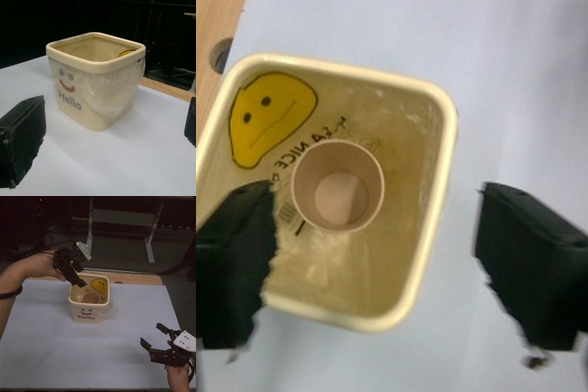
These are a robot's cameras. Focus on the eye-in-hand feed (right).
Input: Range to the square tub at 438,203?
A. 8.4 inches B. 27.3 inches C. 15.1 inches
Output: A. 8.4 inches
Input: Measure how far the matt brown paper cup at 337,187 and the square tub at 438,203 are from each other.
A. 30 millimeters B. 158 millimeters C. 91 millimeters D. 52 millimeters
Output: B. 158 millimeters
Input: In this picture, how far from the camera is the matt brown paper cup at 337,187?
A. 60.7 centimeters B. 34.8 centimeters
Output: B. 34.8 centimeters
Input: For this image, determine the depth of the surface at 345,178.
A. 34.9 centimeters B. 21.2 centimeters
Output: A. 34.9 centimeters
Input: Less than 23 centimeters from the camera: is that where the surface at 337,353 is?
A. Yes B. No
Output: B. No
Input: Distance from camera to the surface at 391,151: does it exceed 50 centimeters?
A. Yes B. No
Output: B. No
